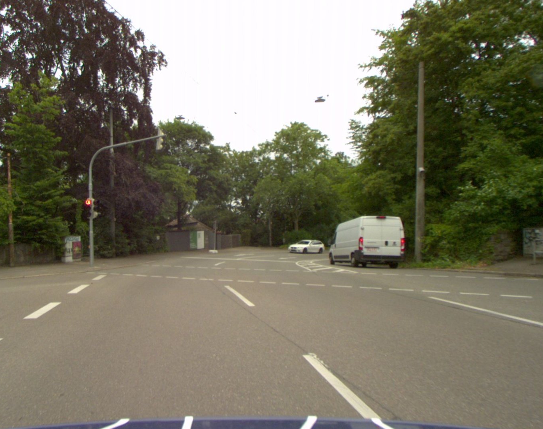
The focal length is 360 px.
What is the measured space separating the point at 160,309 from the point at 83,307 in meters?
1.86

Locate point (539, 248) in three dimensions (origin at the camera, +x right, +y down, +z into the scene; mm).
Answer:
(9887, 1378, 16777)

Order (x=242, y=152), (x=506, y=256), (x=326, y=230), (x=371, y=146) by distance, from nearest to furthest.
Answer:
(x=506, y=256) → (x=371, y=146) → (x=326, y=230) → (x=242, y=152)

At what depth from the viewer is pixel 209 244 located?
39.1 meters

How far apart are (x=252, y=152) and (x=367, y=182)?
33.0 meters

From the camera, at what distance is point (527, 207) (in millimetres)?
16376

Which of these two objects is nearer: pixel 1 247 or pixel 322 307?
pixel 322 307

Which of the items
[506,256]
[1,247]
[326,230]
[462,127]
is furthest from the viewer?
[326,230]

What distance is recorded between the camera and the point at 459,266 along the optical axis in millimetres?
17492

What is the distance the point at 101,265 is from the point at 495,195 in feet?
57.1

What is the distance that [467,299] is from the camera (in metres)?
9.65

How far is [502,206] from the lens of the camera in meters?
16.6

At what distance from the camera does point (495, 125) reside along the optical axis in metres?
21.9

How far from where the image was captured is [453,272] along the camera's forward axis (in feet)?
53.9

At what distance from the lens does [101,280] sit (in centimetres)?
1194

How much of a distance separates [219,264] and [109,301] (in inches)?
481

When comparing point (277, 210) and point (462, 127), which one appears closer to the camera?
point (462, 127)

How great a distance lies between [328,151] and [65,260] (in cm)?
4144

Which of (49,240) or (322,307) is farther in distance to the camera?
(49,240)

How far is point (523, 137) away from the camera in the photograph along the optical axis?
21.2 meters

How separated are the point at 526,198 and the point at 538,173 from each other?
3.68ft

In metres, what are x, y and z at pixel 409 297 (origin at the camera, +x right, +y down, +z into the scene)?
(3.16, 2.05, 9.73)

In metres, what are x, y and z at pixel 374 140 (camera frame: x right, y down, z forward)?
(5.45, -4.17, 23.08)
